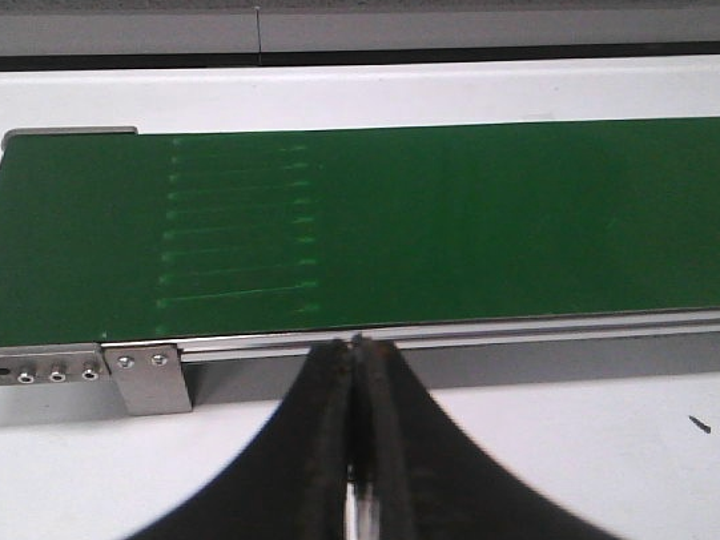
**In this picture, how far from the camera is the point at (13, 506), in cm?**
Roughly 33.5 cm

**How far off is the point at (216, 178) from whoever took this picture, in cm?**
Roughly 39.0 cm

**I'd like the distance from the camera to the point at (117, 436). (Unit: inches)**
Roughly 14.3 in

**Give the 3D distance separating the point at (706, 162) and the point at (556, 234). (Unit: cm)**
Roughly 13.4 cm

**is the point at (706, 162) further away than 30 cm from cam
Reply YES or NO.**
YES

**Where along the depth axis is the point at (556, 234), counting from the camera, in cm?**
Roughly 38.0 cm

